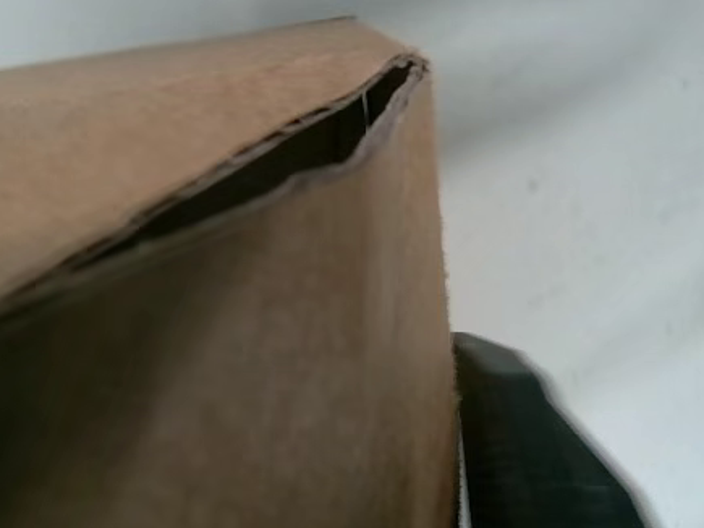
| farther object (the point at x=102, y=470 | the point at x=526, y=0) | The point at x=526, y=0 |
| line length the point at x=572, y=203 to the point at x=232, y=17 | 0.09 metres |
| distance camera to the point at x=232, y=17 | 0.14 metres |
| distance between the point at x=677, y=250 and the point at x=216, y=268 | 0.13 metres |
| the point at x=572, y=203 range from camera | 0.15 metres |
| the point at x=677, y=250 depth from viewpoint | 0.16 metres |
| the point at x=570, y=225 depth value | 0.15 metres |
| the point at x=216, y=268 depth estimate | 0.07 metres |
